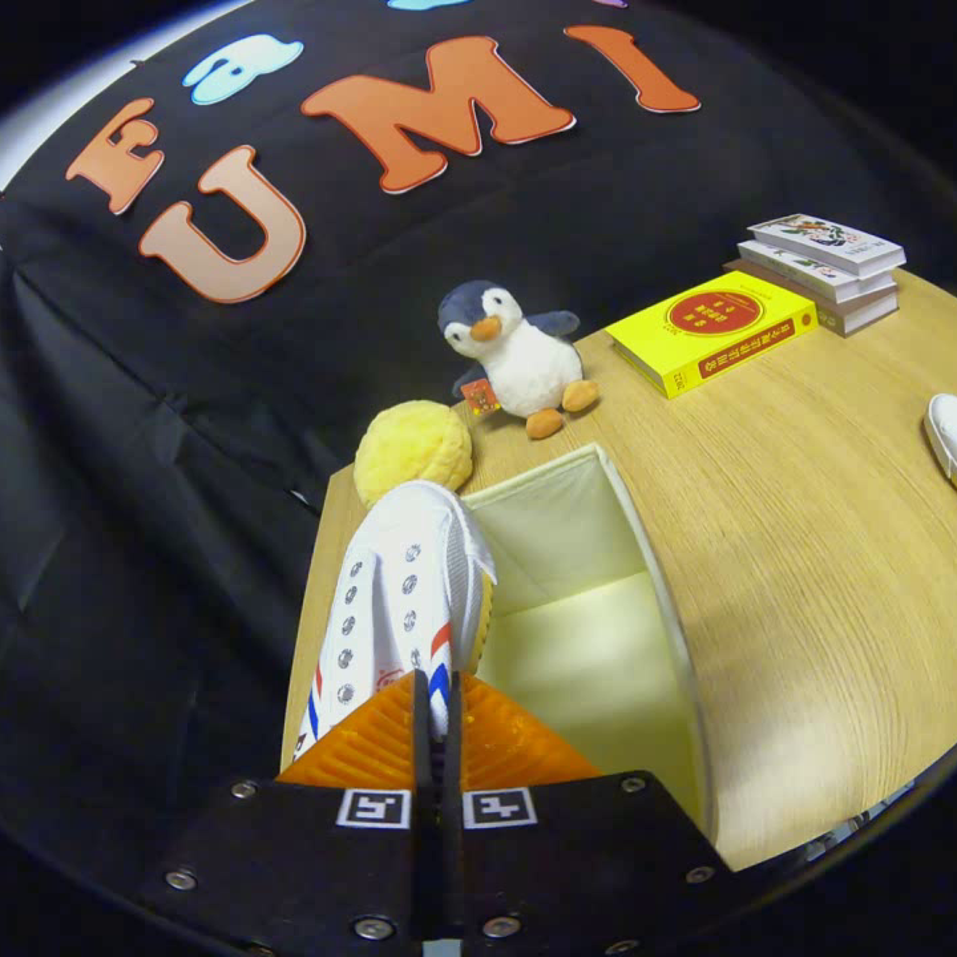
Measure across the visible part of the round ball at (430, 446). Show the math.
Physical size: about 15.0 cm
Opposite edges: (354, 461), (473, 439)
Apparent size = sqrt((473 - 354)^2 + (461 - 439)^2) = 121 px
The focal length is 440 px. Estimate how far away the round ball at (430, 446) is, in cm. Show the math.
Depth = focal length * physical size / apparent size = 440 * 15.0 / 121 = 54.5 cm
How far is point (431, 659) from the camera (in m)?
0.14
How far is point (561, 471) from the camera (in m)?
0.25
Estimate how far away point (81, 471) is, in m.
0.67
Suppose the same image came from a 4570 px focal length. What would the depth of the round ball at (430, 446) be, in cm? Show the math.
Depth = focal length * physical size / apparent size = 4570 * 15.0 / 121 = 566.5 cm
